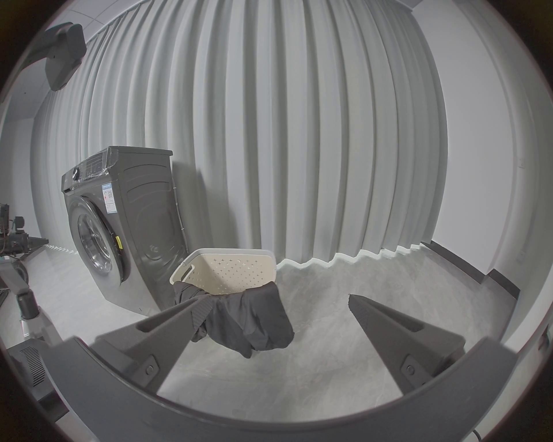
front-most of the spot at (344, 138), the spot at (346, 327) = spot at (346, 327)
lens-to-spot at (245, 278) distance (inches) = 27.5
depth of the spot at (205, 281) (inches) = 26.2
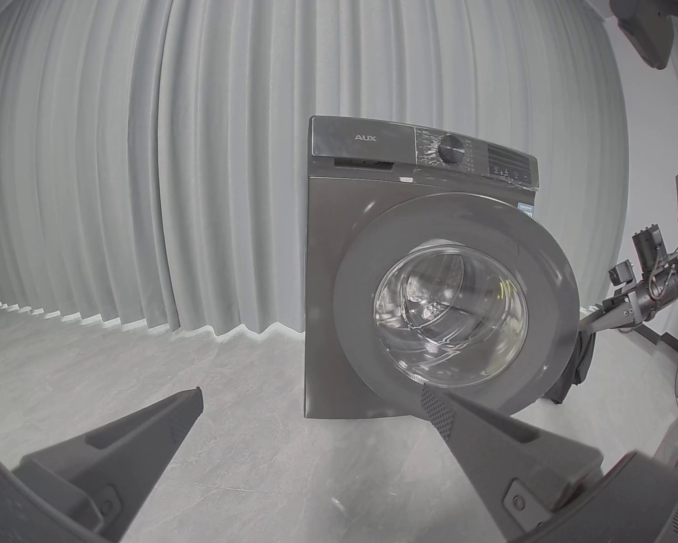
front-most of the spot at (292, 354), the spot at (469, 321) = spot at (469, 321)
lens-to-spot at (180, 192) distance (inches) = 33.4
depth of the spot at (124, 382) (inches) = 25.6
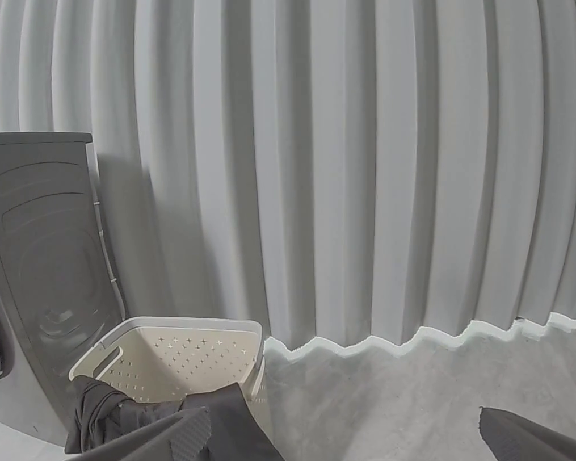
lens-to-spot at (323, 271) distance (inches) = 39.9
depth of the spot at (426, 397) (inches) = 29.3
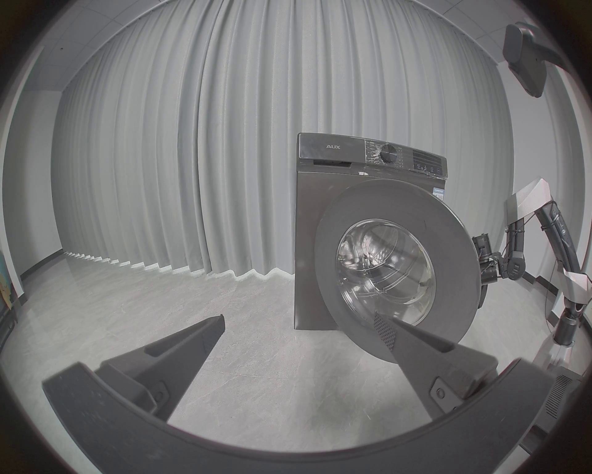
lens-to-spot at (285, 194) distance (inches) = 39.8
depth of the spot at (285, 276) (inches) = 47.0
